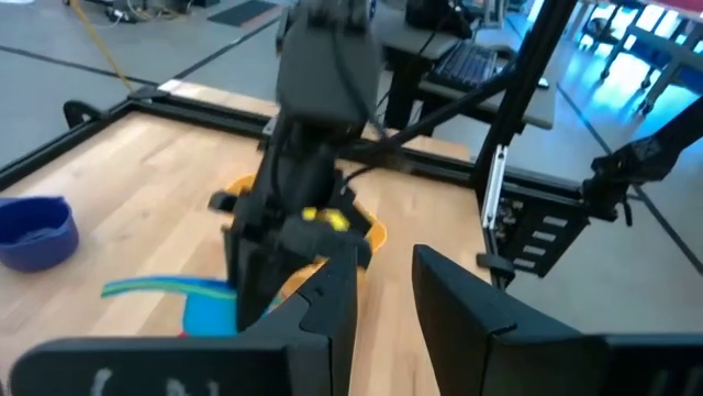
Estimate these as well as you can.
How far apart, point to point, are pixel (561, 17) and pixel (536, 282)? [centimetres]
about 154.0 centimetres
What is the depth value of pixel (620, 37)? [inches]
about 177.7 inches
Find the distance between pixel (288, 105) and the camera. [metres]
about 0.202 metres
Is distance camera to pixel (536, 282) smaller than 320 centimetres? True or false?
true
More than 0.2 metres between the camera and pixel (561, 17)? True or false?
true
